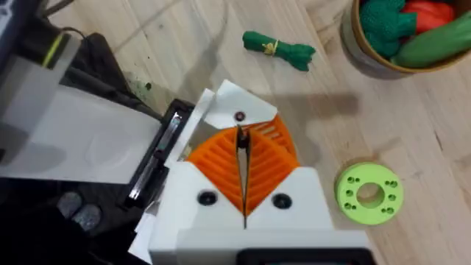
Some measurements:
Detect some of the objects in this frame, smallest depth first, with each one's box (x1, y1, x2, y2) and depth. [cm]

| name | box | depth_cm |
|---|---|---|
| green toy cucumber | [392, 11, 471, 68] | 28.8 |
| green toy broccoli | [360, 0, 417, 59] | 29.7 |
| red toy pepper | [402, 0, 454, 34] | 30.4 |
| green toy vegetable bundle | [243, 31, 315, 71] | 37.4 |
| lime green plastic ring | [336, 163, 404, 225] | 37.9 |

